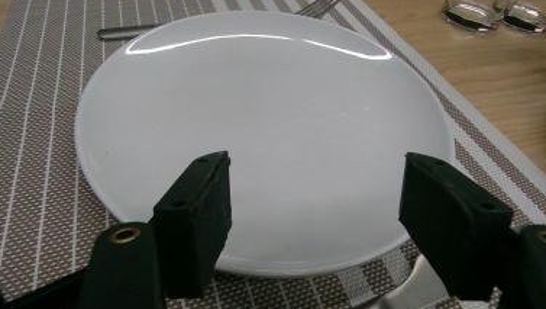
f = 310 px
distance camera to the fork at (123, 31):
23 centimetres.
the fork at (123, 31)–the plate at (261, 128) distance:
14 centimetres.
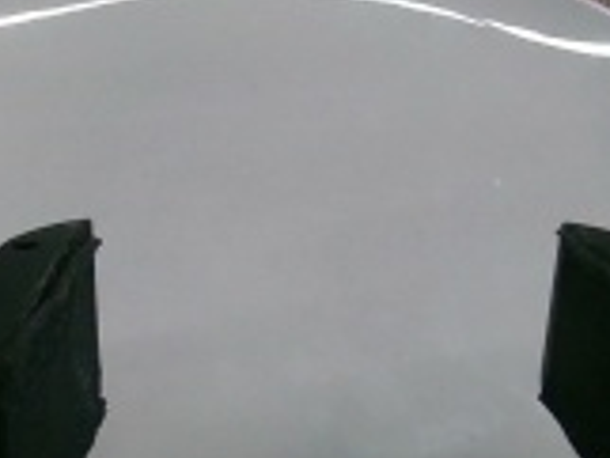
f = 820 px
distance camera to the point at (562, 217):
18 centimetres.
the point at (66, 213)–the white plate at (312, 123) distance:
6 centimetres.
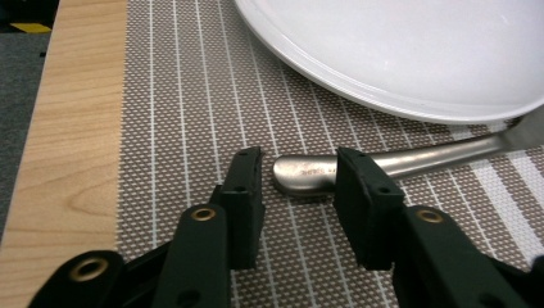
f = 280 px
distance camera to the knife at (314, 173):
10 centimetres.
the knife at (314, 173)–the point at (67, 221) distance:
9 centimetres.
